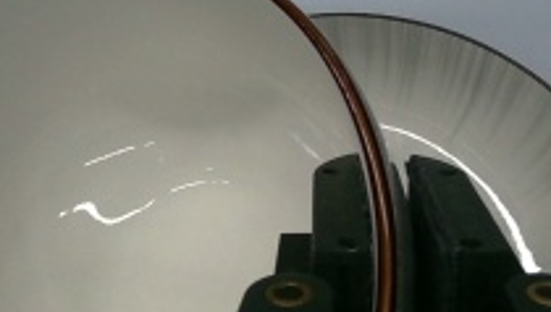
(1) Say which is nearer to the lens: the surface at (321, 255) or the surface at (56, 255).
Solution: The surface at (321, 255).
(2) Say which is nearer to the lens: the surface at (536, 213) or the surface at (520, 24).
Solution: The surface at (536, 213).
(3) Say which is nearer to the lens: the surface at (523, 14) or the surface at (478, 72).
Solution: The surface at (478, 72).
